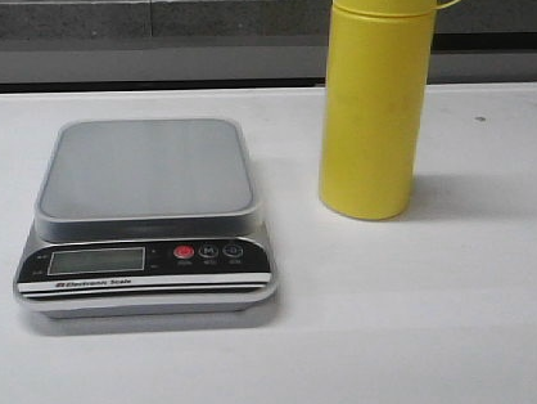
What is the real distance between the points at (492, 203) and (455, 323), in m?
0.140
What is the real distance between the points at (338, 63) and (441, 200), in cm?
13.3
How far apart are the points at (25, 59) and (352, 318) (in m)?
0.451
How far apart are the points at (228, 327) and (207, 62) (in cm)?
38.1
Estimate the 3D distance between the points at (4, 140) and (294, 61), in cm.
30.9
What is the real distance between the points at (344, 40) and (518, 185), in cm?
18.7
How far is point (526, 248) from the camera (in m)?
0.398
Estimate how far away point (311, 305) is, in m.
0.355
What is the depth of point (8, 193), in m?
0.470
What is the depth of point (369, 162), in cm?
41.6
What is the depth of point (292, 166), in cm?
50.2
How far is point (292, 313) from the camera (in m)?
0.349
